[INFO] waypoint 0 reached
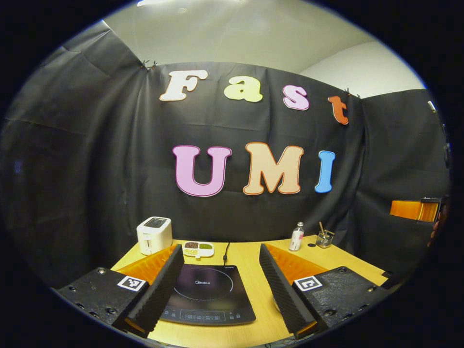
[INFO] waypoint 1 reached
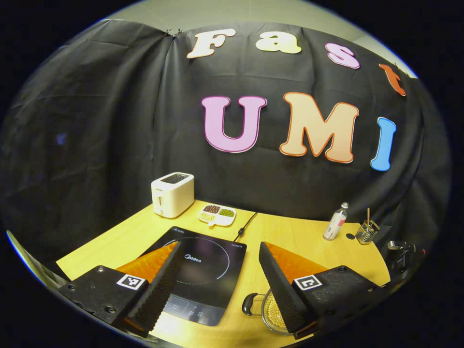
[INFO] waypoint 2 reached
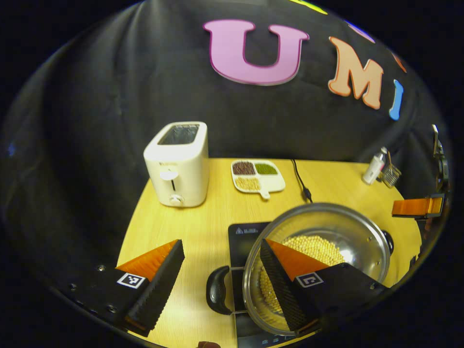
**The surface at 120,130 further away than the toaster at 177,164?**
Yes

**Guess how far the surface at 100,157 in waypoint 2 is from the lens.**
34.9cm

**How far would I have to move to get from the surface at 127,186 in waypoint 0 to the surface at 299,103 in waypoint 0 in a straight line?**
120.4cm

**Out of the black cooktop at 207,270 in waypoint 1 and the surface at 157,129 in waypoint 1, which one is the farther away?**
The surface at 157,129 in waypoint 1

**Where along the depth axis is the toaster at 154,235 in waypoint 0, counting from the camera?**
53.4cm

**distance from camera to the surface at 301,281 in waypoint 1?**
6.6cm

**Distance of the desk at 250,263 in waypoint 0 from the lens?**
58.9cm

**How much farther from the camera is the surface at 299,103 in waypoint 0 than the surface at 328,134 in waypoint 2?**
35.0cm

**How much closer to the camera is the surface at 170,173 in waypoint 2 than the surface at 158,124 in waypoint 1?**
45.2cm

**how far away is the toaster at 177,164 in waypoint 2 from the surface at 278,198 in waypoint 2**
28.1cm

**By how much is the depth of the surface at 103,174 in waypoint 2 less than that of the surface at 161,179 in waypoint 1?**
25.7cm

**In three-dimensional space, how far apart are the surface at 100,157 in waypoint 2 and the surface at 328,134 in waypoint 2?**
79.3cm

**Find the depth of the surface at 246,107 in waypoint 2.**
43.1cm

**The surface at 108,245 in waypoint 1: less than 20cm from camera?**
No

